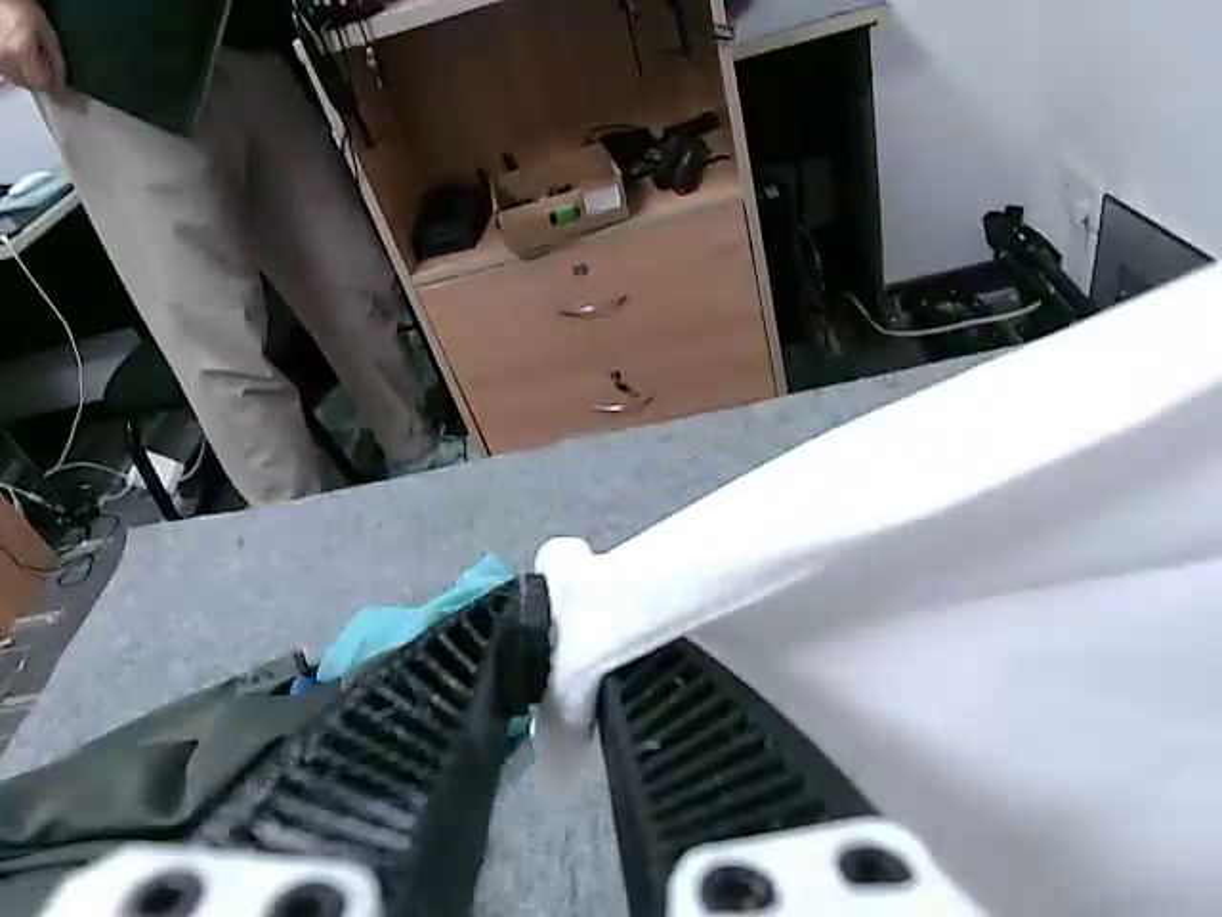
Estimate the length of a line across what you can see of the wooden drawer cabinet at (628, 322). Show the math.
Actual span ≈ 47.0 cm
Endpoints: (451, 359), (756, 296)
Span in pixels = sqrt((756 - 451)^2 + (359 - 296)^2) = 311 px
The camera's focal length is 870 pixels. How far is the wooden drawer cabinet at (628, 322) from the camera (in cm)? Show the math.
Depth = focal length * actual span / span in pixels = 870 * 47.0 / 311 = 131.5 cm
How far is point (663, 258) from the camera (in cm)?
122.0
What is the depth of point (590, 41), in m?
1.250
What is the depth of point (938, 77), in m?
1.296
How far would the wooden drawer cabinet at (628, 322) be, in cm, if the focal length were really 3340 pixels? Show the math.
Depth = focal length * actual span / span in pixels = 3340 * 47.0 / 311 = 504.8 cm
